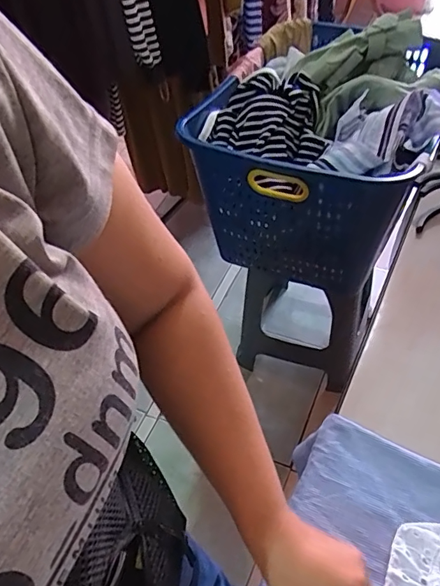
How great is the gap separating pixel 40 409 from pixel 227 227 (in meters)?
0.785

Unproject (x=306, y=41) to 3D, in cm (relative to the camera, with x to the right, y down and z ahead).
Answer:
(19.0, -53.3, 108.7)

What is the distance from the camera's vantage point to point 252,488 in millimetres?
347

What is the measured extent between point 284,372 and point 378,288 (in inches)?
19.24

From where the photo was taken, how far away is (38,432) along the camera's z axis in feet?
0.591

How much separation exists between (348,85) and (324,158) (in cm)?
16.8

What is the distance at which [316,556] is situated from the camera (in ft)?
1.093

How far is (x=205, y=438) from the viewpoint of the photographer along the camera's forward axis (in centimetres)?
35.9

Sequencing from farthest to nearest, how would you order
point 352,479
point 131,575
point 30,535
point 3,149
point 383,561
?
point 352,479 > point 383,561 > point 131,575 > point 3,149 > point 30,535

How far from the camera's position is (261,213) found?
86.3cm

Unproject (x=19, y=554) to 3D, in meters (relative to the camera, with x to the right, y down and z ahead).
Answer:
(-0.074, 0.097, 0.168)

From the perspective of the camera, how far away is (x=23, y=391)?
0.181m

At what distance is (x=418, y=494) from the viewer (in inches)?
17.10

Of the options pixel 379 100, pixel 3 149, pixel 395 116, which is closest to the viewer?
pixel 3 149

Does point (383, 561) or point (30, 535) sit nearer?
point (30, 535)

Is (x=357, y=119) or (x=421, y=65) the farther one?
(x=421, y=65)

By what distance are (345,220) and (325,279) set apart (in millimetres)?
173

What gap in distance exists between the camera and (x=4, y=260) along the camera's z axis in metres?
0.184

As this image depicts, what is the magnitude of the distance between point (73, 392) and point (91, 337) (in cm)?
2.5

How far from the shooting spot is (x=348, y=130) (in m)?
0.883

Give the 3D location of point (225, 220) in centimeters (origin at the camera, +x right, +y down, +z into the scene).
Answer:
(1.3, -13.4, 93.0)

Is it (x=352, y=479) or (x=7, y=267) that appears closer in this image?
(x=7, y=267)

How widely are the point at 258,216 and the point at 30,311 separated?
71.2 cm
